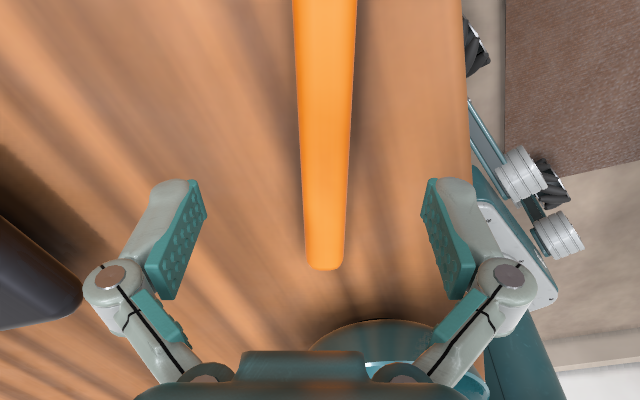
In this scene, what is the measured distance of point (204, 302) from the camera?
10.49 inches

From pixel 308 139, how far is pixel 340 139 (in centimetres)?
1.3

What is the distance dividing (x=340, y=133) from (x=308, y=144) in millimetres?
14

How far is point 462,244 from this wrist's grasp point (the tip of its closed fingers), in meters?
0.048

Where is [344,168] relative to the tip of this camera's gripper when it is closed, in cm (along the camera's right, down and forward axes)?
(1.3, -1.2, 4.7)

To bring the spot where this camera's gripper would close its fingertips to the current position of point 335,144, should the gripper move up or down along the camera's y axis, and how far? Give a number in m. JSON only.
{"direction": "up", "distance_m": 0.021}

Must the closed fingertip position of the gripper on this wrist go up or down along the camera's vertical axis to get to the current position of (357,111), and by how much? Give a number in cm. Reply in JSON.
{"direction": "up", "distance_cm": 3.7}

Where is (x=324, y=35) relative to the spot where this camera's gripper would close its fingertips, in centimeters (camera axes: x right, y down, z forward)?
(0.4, -5.4, 0.6)

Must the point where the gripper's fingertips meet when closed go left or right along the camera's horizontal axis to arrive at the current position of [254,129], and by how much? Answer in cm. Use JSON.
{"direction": "left", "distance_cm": 2.8}

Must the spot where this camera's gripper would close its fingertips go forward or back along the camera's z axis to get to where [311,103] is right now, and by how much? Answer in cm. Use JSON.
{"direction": "forward", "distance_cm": 2.3}

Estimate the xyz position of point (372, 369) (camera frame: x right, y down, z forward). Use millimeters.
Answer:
(45, 144, 318)

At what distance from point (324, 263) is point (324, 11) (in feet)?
0.426

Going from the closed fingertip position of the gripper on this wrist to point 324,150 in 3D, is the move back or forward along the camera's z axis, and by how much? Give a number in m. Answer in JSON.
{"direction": "forward", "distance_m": 0.037}

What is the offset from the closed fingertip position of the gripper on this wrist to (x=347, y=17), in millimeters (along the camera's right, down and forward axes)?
(11, -59, 3)

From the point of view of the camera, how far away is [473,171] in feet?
2.207

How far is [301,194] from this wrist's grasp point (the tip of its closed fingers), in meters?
0.078

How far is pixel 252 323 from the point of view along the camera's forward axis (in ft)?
0.938

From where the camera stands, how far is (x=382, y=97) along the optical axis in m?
0.160

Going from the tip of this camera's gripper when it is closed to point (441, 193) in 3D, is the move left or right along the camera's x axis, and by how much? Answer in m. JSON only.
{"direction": "right", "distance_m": 0.037}

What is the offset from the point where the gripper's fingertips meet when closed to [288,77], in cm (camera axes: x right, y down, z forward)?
(-1.1, -4.9, 3.4)
